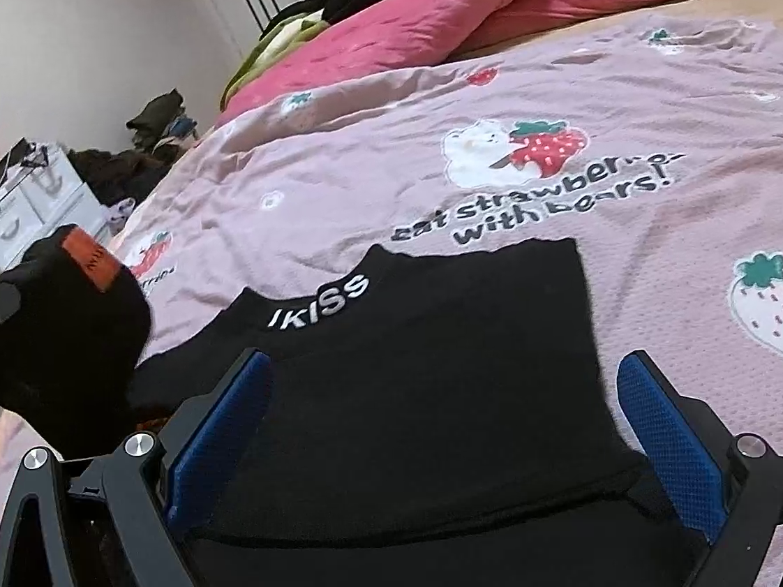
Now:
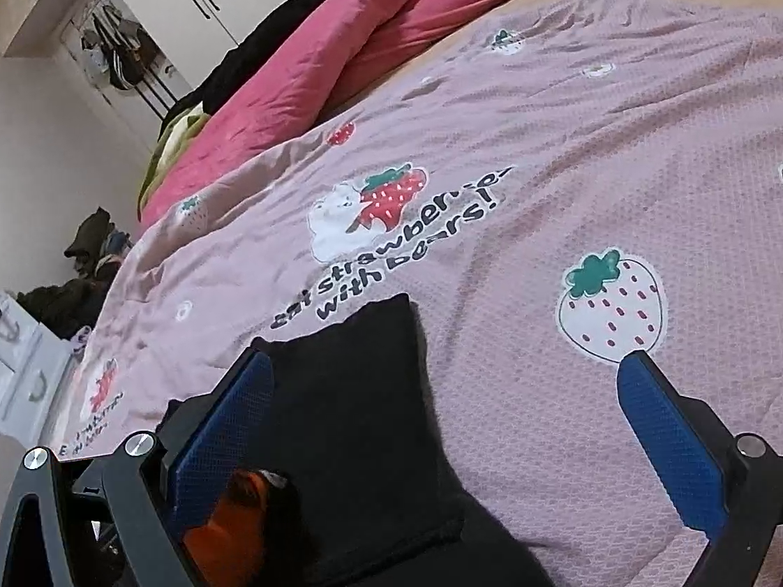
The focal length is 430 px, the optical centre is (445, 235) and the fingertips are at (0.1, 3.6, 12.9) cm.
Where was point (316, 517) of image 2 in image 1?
[435, 451]
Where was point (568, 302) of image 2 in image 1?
[740, 289]
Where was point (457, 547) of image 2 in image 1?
[617, 504]
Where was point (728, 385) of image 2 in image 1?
out of view
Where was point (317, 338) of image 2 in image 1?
[457, 260]
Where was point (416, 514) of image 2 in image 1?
[572, 463]
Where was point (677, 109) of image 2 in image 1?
out of view
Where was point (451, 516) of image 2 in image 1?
[622, 469]
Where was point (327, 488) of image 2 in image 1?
[458, 421]
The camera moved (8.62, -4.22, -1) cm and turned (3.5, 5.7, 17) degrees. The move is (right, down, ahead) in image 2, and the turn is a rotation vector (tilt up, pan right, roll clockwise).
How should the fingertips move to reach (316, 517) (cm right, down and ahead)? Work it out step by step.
In image 1: (435, 451)
Lens distortion: too large to triangulate
Depth ~ 20.0 cm
Right of the camera ~ -7.4 cm
Down from the camera ~ 16.2 cm
From the fingertips = (right, down, depth) - fingertips = (-7.4, 16.2, 20.0) - (0.1, 3.6, 12.9) = (-7.5, 12.6, 7.1) cm
Would closing now pinch that exact spot? no
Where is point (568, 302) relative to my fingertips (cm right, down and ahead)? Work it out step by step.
In image 1: (740, 289)
Lens distortion: too large to triangulate
Depth ~ 23.5 cm
Right of the camera ~ 7.0 cm
Down from the camera ~ 3.8 cm
From the fingertips = (right, down, depth) - fingertips = (7.0, 3.8, 23.5) - (0.1, 3.6, 12.9) = (6.9, 0.2, 10.6) cm
Would closing now pinch that exact spot? no
